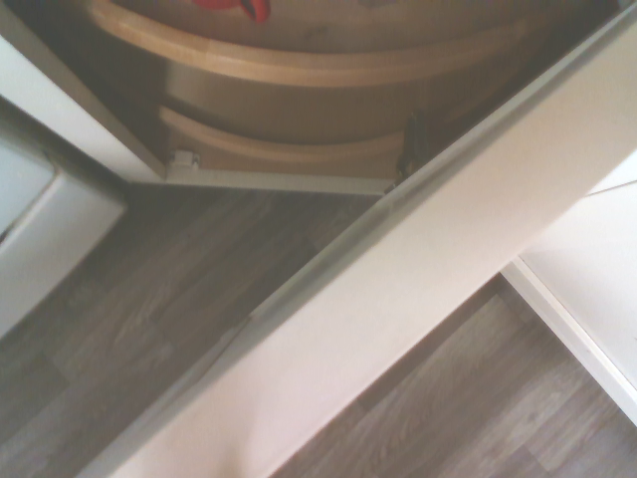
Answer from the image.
The depth of point x=410, y=249 is 11.6 centimetres.
Point x=194, y=296 is at a depth of 90.5 centimetres.
Of point x=417, y=357 and point x=511, y=160, the shallower in depth is point x=511, y=160.
